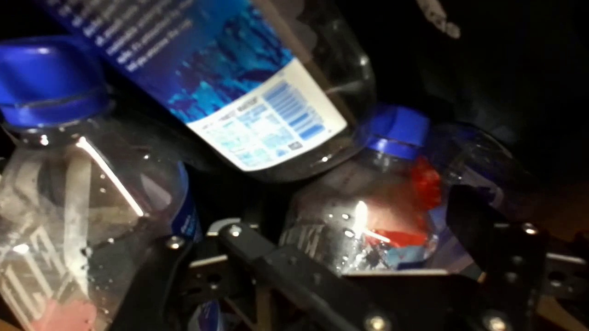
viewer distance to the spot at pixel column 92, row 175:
110 millimeters
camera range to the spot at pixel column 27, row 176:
108 millimeters
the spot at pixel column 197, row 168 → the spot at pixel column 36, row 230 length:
62 millimeters
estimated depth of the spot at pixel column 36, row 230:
107 millimeters
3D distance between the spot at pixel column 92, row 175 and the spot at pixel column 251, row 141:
53 millimeters
